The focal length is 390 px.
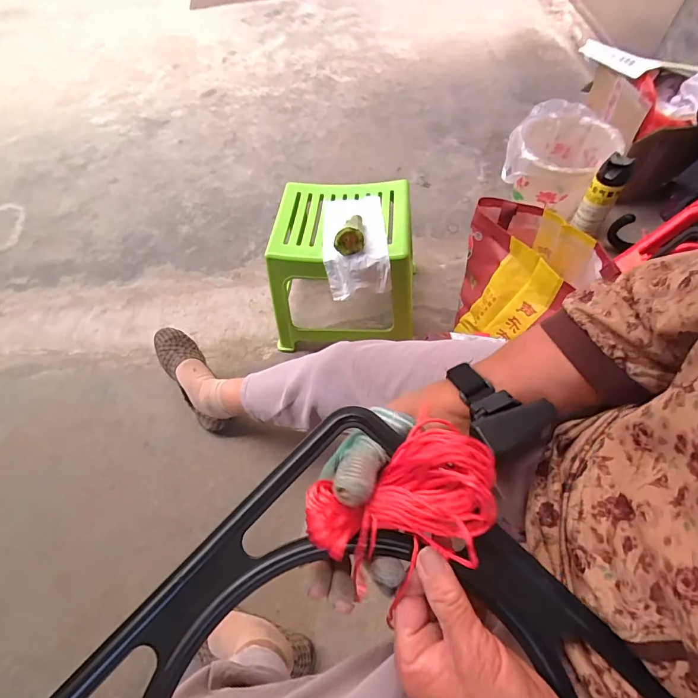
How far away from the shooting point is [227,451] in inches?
33.56

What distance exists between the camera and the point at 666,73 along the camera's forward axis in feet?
2.944

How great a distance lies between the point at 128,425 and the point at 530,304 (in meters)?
0.898

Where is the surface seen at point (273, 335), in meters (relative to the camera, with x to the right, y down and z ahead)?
(-0.191, -0.035, 0.995)

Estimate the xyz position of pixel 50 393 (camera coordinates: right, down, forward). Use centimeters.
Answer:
(-72.0, 10.8, 95.2)

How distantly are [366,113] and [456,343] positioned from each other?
1.223 meters

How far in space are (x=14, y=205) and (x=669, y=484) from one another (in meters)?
1.813

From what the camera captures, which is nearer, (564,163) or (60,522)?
(60,522)

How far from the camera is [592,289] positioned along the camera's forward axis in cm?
33.7

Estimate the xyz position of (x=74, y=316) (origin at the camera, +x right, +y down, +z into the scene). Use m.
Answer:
(-0.755, -0.091, 1.087)

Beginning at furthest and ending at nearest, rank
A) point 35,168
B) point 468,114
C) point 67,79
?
point 67,79 > point 35,168 > point 468,114

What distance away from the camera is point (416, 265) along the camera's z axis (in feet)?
3.520

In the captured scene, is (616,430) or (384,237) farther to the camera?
(384,237)

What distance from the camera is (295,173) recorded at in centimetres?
130.7

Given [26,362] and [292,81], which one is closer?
[26,362]

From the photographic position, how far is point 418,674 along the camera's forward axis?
0.234 metres

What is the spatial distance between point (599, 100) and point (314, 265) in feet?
3.094

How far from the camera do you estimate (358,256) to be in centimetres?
73.7

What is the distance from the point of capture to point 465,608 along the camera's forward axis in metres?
0.233

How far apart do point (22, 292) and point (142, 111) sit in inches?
33.31

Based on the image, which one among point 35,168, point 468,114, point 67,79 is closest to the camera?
point 468,114

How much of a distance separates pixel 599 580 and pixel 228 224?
1226 mm

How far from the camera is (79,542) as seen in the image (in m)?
0.790
